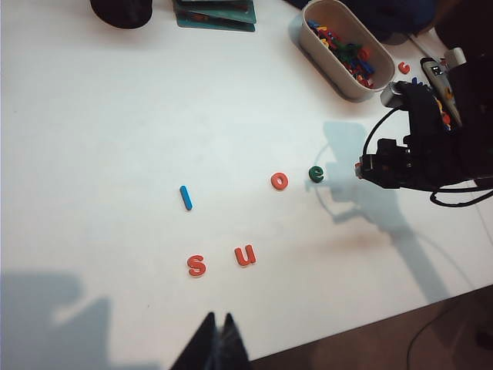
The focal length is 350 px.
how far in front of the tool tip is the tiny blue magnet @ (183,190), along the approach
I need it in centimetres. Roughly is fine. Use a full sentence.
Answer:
The forward distance from the fingertips along the tool axis to the tiny blue magnet @ (183,190) is 31 centimetres.
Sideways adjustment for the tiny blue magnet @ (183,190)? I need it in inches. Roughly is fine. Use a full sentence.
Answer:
Relative to the jaws, the side-to-side position of the tiny blue magnet @ (183,190) is 3 inches to the left.
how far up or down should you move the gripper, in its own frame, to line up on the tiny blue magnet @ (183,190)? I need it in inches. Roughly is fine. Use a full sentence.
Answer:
The up/down offset of the tiny blue magnet @ (183,190) from the tool axis, in the end effector's frame, is 5 inches down.
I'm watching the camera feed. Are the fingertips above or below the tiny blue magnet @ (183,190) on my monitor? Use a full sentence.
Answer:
The fingertips appear below the tiny blue magnet @ (183,190) in the frame.
